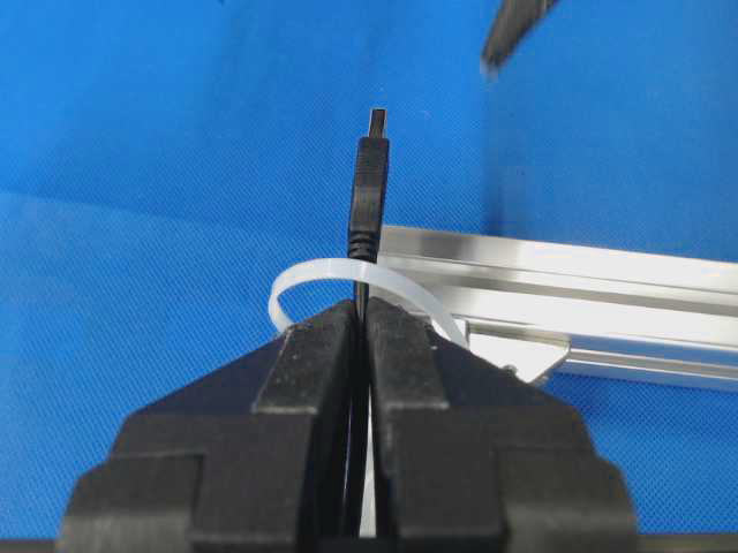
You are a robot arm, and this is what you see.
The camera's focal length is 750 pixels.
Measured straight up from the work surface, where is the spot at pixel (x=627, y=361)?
It's 0.6 inches up.
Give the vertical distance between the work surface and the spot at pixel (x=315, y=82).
It's 0.0 inches up.
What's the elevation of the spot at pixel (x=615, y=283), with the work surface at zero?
It's 1.2 inches up.
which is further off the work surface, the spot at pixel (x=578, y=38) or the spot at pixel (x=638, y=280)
The spot at pixel (x=638, y=280) is higher.
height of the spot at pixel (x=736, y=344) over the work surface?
Its height is 1.2 inches.
